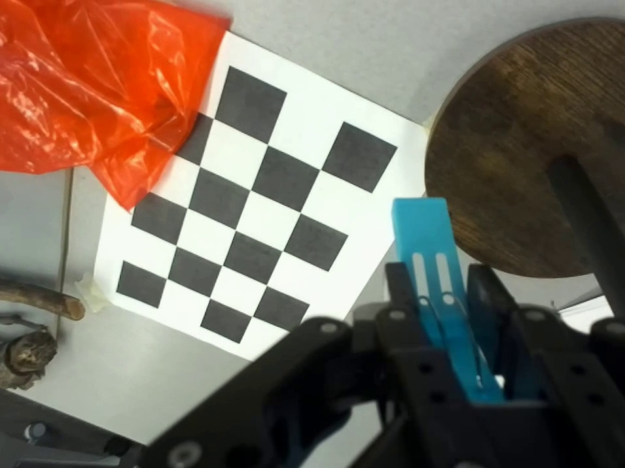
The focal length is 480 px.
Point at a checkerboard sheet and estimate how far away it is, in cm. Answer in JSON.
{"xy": [293, 181], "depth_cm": 34.5}
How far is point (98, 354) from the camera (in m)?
0.493
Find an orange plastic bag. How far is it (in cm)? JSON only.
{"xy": [57, 82], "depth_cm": 30.8}
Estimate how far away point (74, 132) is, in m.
0.328
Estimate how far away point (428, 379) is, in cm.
9.4
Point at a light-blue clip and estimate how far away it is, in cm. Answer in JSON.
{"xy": [424, 226], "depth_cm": 18.9}
